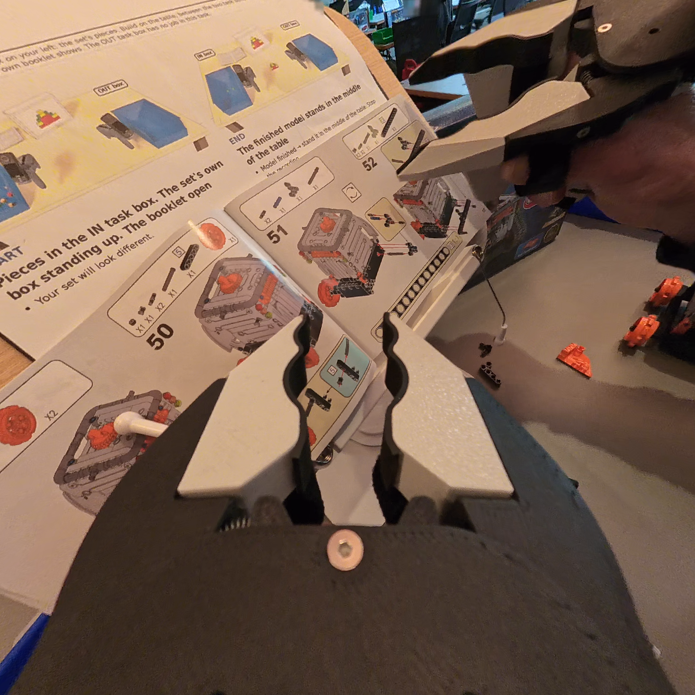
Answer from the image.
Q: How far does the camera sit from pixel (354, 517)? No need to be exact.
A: About 29 centimeters.
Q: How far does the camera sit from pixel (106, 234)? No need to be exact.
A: About 14 centimeters.
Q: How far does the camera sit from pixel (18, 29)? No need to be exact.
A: About 14 centimeters.
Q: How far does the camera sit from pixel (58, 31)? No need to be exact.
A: About 15 centimeters.
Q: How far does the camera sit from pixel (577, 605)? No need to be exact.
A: About 5 centimeters.
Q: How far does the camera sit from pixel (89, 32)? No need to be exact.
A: About 15 centimeters.
